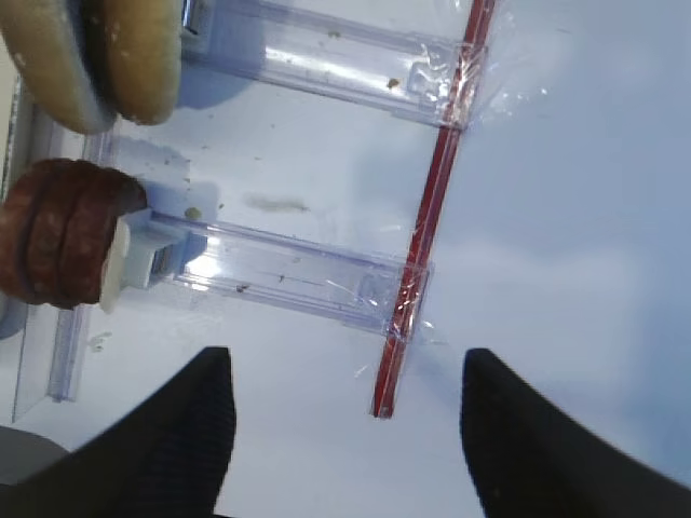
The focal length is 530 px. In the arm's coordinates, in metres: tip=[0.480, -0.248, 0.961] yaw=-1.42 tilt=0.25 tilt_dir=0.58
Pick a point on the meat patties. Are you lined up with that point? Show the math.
Meat patties: pixel (59, 231)
Where the gripper would land: (376, 262)
Error right in the image ≈ -0.121 m
Error up in the image ≈ 0.022 m
Image right, in the arm's axes = (cos(yaw), sin(yaw)) = (cos(-1.42), sin(-1.42)) = (0.150, -0.989)
Image up, in the arm's axes = (-sin(yaw), cos(yaw)) = (0.989, 0.150)
Move = error right · image right + error up · image up = -0.121 · (0.150, -0.989) + 0.022 · (0.989, 0.150) = (0.004, 0.123) m
Goal = tip + move = (0.480, -0.248) + (0.004, 0.123) = (0.484, -0.125) m
Distance to move = √(0.004² + 0.123²) = 0.123 m
Lined up (within 0.02 m)? 0.123 ≥ 0.02, so no
